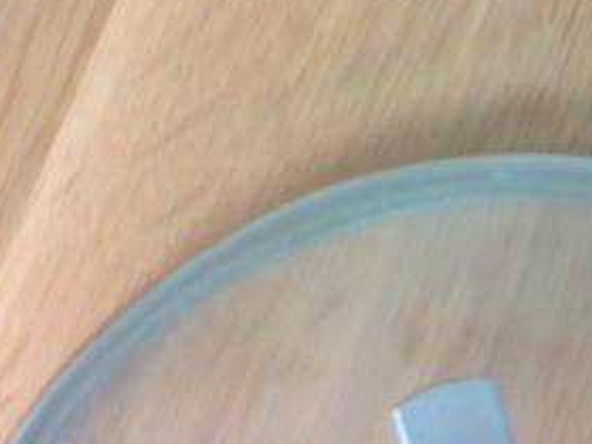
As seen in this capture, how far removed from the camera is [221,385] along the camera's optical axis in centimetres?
19.4

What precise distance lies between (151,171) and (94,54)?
0.019 metres

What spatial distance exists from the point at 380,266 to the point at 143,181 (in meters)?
0.038

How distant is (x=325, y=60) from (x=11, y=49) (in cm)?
4.6

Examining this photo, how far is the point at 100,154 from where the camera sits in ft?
0.632

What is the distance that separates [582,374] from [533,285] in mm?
15

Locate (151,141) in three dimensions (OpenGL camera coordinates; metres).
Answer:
(-0.021, 0.012, -0.193)

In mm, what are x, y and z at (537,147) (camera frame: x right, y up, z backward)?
(37, 11, -195)

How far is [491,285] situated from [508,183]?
1.6 centimetres

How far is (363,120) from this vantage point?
0.194 metres

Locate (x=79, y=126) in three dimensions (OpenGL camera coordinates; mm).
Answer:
(-32, 14, -192)

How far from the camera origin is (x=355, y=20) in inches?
7.63

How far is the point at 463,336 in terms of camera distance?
19.5cm

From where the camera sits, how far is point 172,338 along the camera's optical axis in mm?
193

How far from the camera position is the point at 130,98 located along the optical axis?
19.3 cm

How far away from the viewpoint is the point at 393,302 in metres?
0.194

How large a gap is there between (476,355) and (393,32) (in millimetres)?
51

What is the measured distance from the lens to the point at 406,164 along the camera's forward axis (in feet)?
0.632
